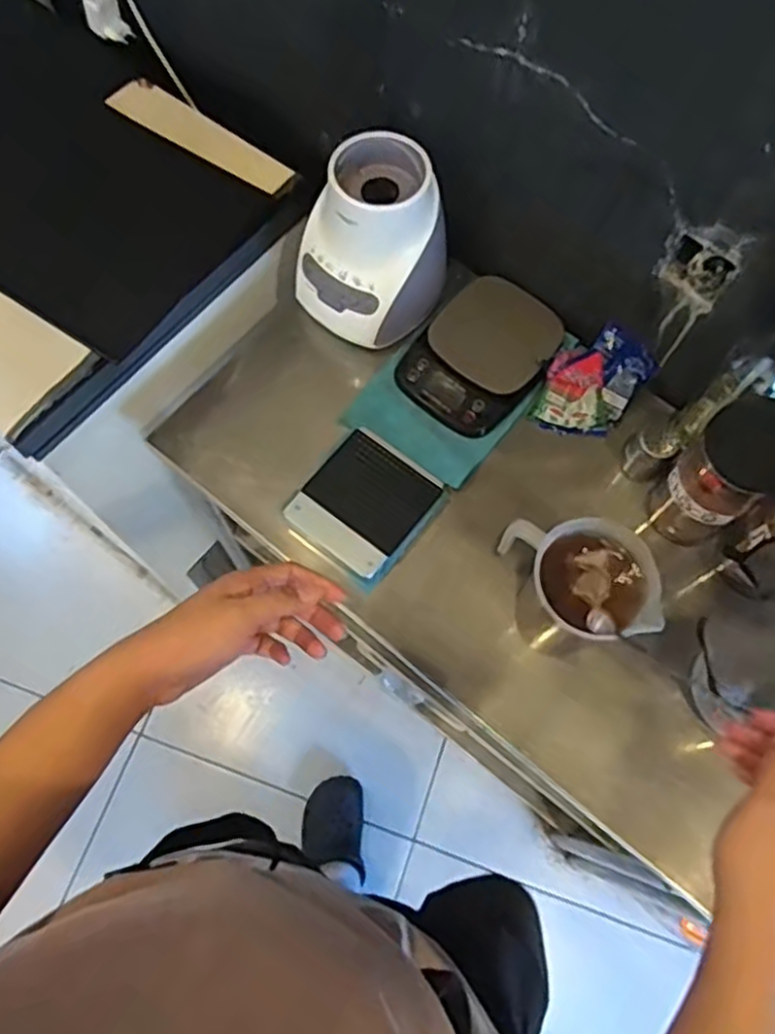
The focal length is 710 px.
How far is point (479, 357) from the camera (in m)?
0.868
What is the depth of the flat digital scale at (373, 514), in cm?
83.1
